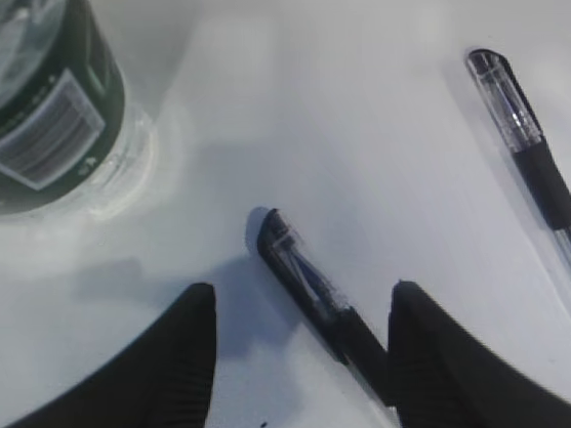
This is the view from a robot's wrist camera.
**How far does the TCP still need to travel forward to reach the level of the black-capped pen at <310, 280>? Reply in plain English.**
3 cm or so.

